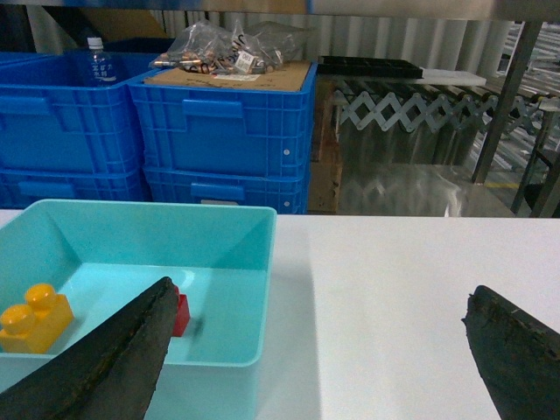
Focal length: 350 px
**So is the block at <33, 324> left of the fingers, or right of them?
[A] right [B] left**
B

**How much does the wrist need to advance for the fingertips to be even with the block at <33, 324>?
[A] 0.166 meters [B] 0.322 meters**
A

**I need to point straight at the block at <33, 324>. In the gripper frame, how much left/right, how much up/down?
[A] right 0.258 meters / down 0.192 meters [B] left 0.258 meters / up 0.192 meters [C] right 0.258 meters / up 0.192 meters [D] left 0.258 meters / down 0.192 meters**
D

